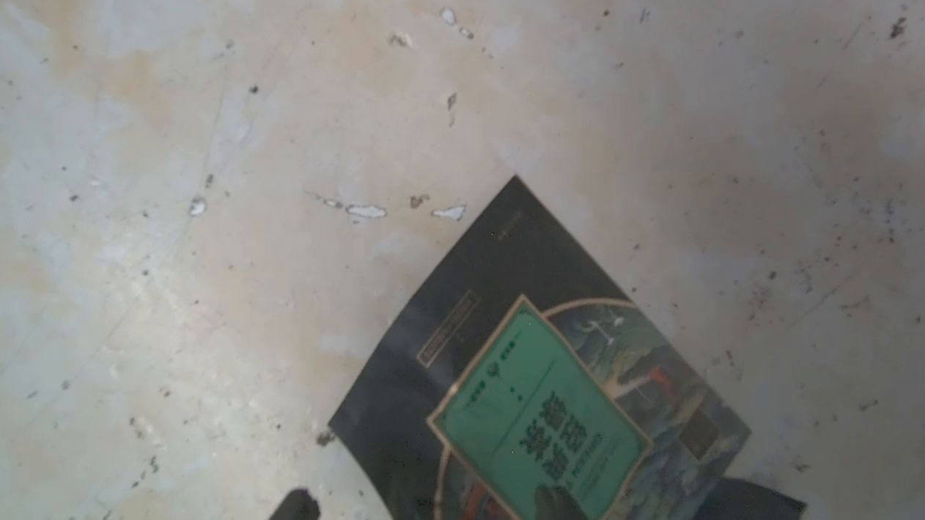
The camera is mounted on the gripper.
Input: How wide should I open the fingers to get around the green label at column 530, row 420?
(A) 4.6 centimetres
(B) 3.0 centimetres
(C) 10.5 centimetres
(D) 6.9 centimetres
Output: A
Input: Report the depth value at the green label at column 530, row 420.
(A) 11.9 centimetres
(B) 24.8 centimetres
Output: A
